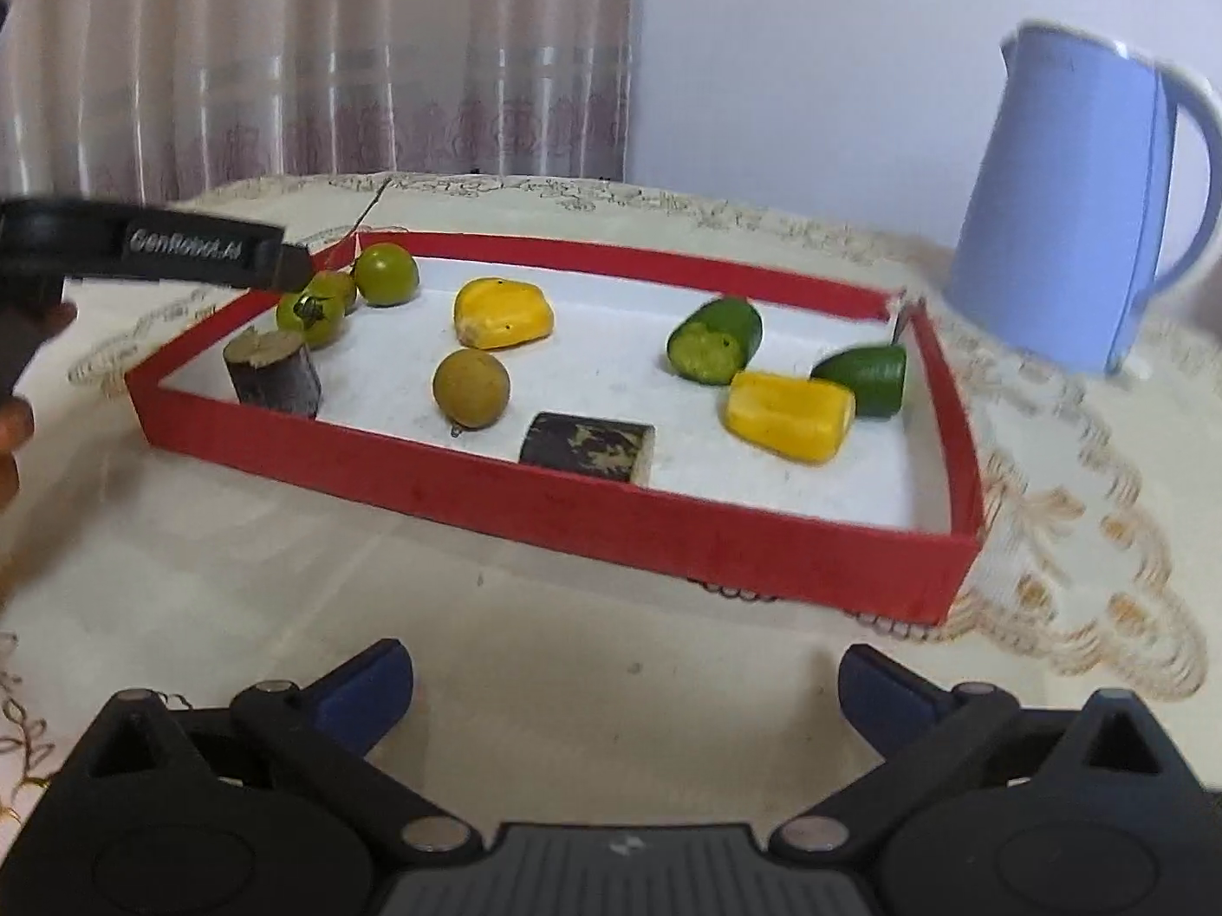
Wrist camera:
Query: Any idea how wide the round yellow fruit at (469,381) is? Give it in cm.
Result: ~3.0 centimeters
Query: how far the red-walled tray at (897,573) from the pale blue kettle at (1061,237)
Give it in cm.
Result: ~31.8 centimeters
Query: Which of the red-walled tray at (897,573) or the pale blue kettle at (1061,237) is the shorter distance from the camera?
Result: The red-walled tray
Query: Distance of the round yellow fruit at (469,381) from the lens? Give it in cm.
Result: ~22.8 centimeters
